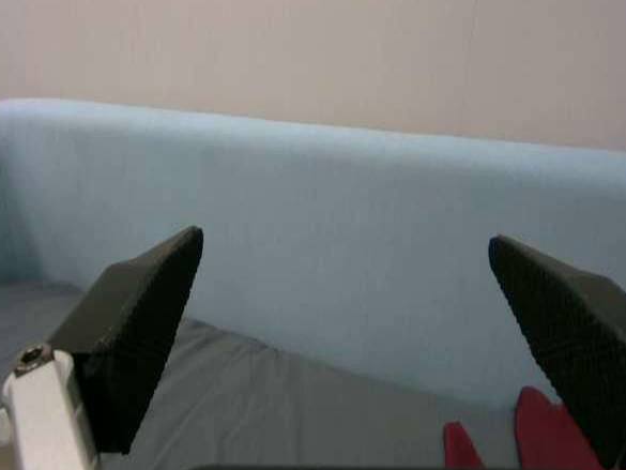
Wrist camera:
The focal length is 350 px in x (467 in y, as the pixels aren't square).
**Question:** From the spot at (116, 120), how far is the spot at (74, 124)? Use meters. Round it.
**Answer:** 0.08 m

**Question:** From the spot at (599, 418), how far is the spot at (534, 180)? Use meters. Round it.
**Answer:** 0.30 m

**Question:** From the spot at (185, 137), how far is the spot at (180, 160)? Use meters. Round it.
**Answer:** 0.02 m

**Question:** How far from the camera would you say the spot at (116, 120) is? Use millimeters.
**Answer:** 472 mm

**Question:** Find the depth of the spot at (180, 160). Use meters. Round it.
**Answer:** 0.45 m

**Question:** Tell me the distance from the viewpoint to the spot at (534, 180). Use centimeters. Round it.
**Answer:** 33 cm

